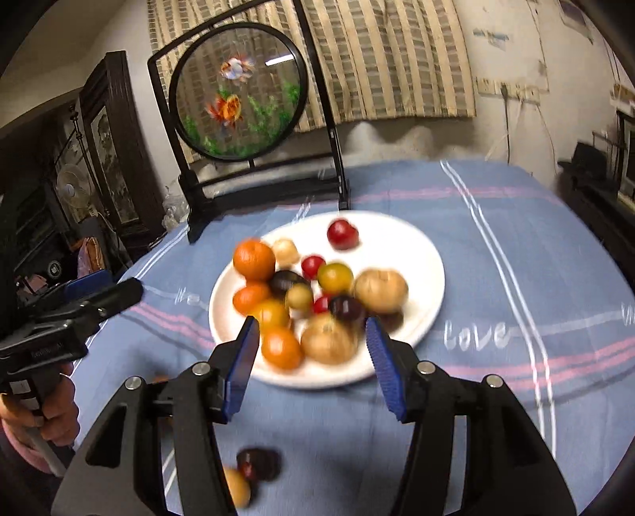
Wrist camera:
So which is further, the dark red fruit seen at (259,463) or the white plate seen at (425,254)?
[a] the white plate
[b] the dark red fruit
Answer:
a
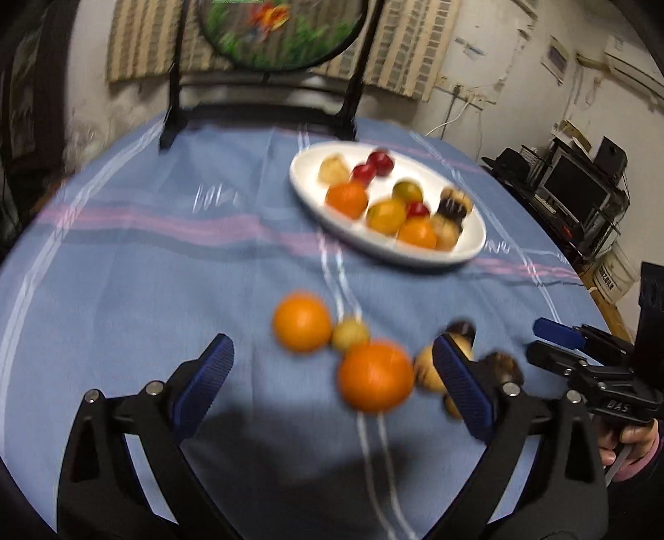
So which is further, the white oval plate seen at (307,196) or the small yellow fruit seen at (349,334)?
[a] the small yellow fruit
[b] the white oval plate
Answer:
b
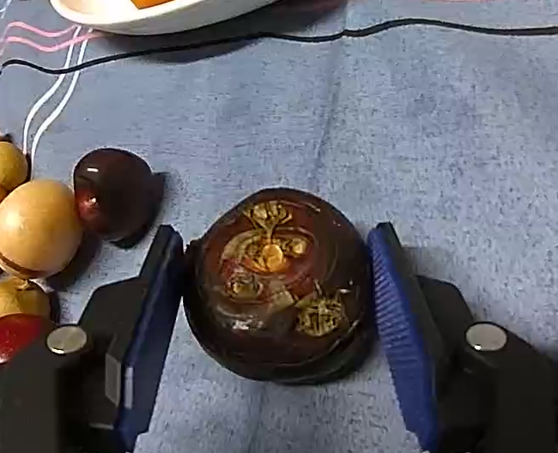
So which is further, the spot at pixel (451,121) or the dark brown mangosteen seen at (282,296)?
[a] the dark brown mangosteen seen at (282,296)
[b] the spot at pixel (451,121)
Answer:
b
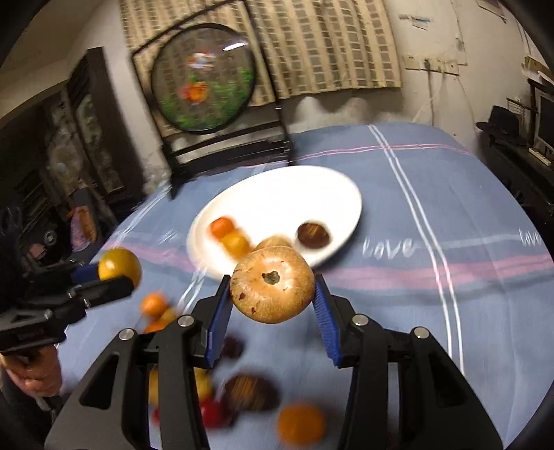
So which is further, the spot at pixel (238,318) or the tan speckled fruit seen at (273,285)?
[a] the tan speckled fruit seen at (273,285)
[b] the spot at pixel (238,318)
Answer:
b
